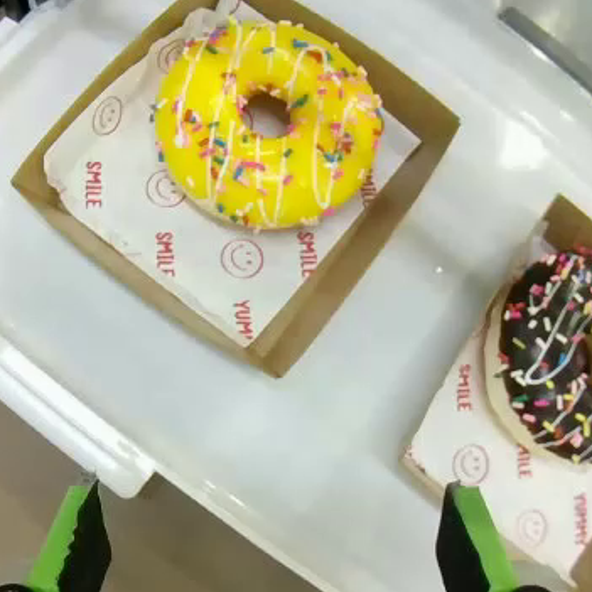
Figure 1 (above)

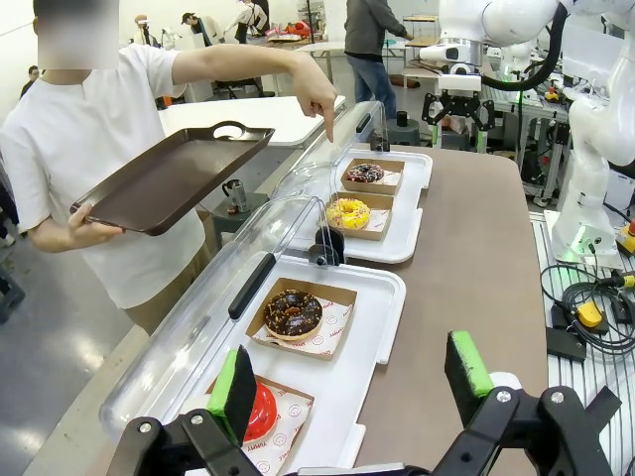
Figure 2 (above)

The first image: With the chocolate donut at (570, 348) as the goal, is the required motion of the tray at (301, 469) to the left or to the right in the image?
right

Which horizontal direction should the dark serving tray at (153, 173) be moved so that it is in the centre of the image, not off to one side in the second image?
right

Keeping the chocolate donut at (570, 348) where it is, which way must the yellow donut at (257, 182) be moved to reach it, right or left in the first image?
right

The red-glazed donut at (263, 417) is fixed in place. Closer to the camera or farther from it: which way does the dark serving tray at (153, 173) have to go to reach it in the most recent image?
closer

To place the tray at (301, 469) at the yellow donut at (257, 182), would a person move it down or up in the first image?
up

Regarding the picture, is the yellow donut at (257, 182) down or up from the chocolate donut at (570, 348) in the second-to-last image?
up

